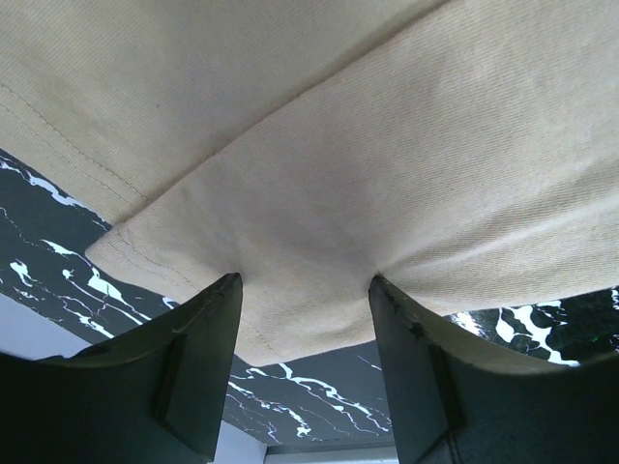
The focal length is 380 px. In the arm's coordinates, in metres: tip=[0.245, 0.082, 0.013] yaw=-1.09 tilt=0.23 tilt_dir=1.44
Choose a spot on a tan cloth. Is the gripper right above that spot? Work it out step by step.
Tan cloth: pixel (448, 166)
Where the gripper would land: (308, 274)
Gap right in the picture ≈ 0.041 m
Gap up in the picture ≈ 0.057 m
Picture right, in the arm's axes = (cos(yaw), sin(yaw)) = (cos(-1.09), sin(-1.09)) = (0.462, -0.887)
Picture up, in the arm's axes = (-sin(yaw), cos(yaw)) = (0.887, 0.462)
Move = gap right * picture right + gap up * picture up = 0.041 * (0.462, -0.887) + 0.057 * (0.887, 0.462) = (0.070, -0.010) m
Target = tip + move = (0.245, 0.082) + (0.070, -0.010) = (0.315, 0.072) m
Length of the move = sqrt(0.070^2 + (-0.010)^2) = 0.071 m
Lined up (within 0.02 m)? 0.071 >= 0.02, so no
